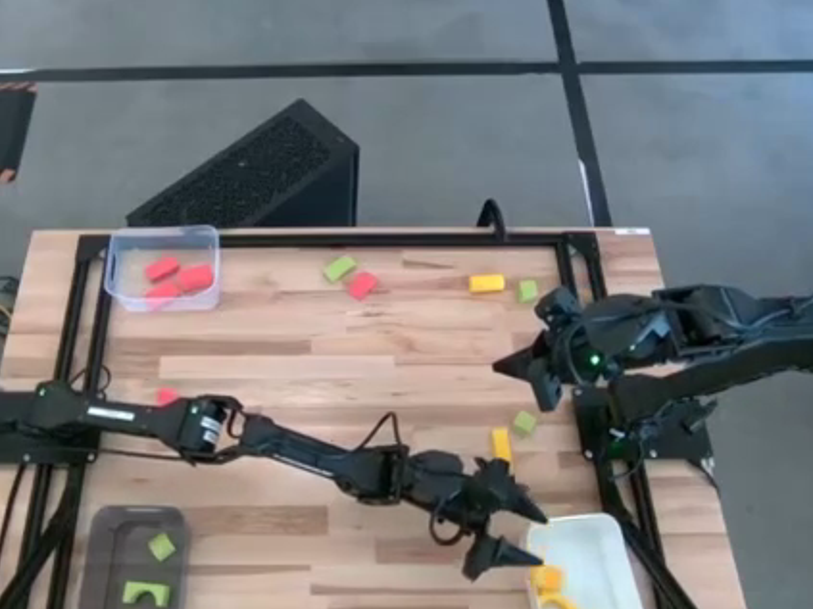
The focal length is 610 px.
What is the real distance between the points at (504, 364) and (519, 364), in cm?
2.2
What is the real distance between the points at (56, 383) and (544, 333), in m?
0.711
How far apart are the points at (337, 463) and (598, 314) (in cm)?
38.9
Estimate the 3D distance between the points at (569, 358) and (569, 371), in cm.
1.9
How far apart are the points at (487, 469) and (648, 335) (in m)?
0.303
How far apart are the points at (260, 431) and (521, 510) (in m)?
0.397
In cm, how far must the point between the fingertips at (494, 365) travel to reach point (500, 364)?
1.7
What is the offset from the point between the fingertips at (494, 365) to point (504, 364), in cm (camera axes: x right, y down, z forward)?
0.7, -0.4, -2.1
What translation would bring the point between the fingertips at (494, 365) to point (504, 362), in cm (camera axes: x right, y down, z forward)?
0.6, -0.6, -2.2
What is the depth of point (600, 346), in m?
0.703
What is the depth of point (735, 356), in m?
0.831
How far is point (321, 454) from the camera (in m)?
0.828
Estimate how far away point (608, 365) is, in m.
0.705
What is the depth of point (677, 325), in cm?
64.5
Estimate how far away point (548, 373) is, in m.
0.678
